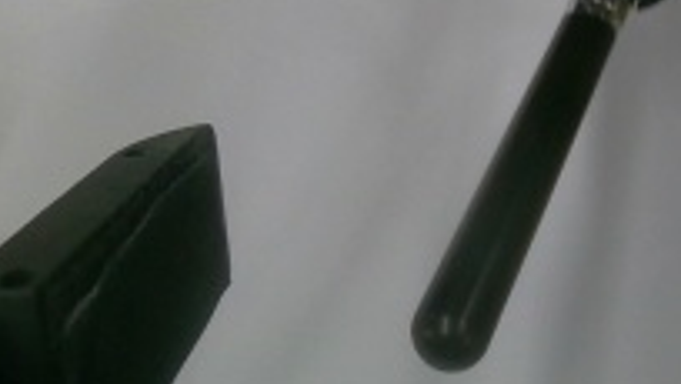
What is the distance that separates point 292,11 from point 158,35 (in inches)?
1.66

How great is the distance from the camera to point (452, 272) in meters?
0.11

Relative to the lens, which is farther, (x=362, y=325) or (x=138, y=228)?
(x=362, y=325)

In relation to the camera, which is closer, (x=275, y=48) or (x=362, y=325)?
(x=362, y=325)

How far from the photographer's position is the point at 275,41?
9.07 inches

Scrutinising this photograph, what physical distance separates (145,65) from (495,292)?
0.523ft

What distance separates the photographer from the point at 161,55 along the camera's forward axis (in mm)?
234

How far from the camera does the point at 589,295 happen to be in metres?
0.19

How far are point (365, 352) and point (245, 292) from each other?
3.6 centimetres

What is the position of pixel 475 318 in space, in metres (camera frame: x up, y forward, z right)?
(-0.018, 0.106, 0.020)

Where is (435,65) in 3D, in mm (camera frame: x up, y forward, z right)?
(39, 219, 29)

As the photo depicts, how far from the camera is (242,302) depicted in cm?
20.2

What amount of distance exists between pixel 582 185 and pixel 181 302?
14.2 centimetres

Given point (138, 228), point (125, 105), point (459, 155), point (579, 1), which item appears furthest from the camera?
point (125, 105)

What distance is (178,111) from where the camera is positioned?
226 mm

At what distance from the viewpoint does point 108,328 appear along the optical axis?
0.240 feet

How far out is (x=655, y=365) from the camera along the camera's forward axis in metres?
0.18

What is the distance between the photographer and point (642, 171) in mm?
198

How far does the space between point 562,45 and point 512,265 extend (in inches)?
1.90

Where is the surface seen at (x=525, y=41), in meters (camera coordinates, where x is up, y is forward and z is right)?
(0.047, 0.218, 0.058)

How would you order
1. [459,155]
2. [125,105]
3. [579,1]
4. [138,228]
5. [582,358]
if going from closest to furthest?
[138,228] → [579,1] → [582,358] → [459,155] → [125,105]

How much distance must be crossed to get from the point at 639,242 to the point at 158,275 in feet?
0.49

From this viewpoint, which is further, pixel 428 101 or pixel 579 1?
pixel 428 101
